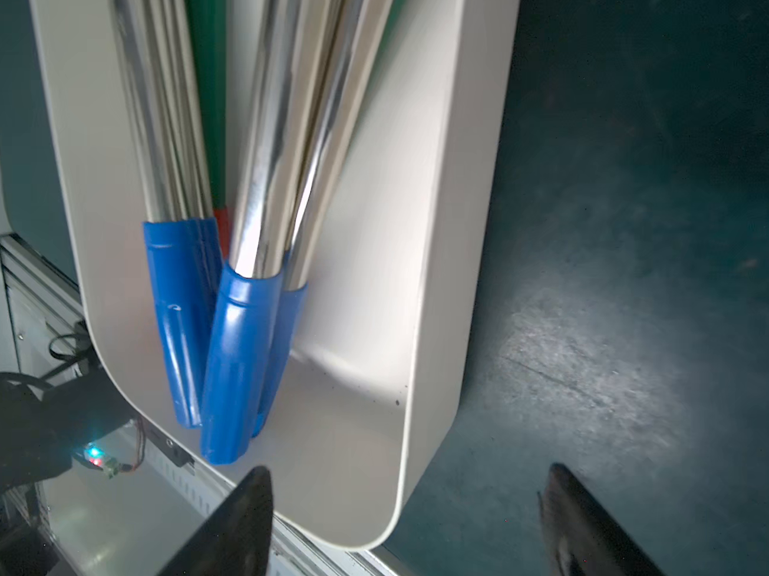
Distance from the jaw tips to the blue handle at 249,296 along the approach axis? I need it in inches. Return JSON.
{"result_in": 3.8}
Checking alignment with the blue handle at 249,296: does the arm go left or right? Return JSON.
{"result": "left"}
